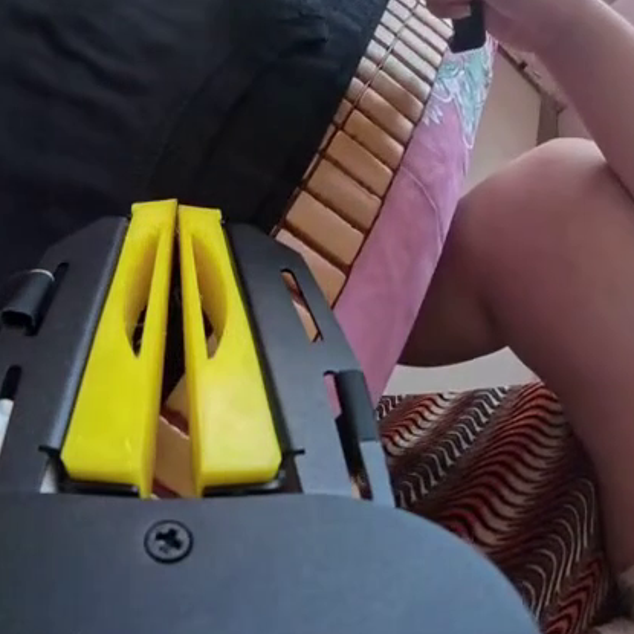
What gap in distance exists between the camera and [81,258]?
0.086 metres

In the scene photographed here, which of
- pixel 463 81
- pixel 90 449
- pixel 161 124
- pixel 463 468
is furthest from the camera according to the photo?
pixel 463 468

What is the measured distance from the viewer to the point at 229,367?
8.0 centimetres

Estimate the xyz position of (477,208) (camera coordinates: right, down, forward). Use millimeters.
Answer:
(123, -74, 313)

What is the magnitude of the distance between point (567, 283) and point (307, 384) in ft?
0.822

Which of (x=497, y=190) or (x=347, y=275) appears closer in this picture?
(x=347, y=275)

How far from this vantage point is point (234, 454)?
69mm

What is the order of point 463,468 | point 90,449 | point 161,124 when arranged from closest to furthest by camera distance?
point 90,449 → point 161,124 → point 463,468

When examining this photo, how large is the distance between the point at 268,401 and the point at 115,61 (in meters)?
0.173

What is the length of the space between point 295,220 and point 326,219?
0.65 inches

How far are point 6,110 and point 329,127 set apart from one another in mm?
158

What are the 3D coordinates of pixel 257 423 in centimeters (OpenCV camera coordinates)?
(-0.9, 1.8, 7.4)

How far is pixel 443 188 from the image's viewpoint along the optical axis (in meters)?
0.265

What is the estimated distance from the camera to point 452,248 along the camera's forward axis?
324mm

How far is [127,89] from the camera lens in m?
0.159

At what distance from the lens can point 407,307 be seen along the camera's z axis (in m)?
0.238

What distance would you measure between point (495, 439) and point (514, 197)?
219 millimetres

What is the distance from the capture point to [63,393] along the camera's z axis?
2.56 inches

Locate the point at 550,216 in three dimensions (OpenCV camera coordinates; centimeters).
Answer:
(16.0, -5.7, 27.1)

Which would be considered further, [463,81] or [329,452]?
[463,81]

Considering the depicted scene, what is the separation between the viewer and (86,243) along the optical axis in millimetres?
89

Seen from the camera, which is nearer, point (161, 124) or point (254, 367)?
point (254, 367)
